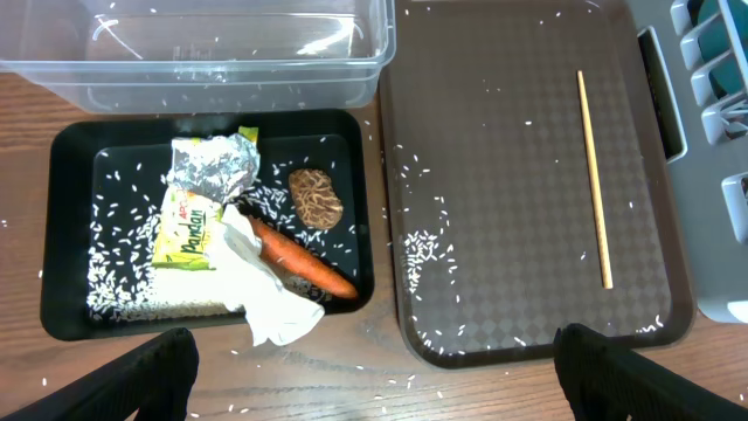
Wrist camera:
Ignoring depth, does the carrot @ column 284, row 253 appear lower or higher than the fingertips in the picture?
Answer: Higher
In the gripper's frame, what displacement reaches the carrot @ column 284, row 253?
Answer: 82 mm to the left; 111 mm down; 216 mm forward
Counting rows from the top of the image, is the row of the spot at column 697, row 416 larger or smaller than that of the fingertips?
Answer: Larger
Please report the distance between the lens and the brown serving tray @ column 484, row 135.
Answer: Approximately 403 mm
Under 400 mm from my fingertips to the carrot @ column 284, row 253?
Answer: Yes
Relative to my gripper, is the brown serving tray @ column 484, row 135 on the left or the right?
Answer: Right
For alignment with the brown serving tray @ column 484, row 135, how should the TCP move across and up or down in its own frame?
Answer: 114 mm to the right; 33 mm down
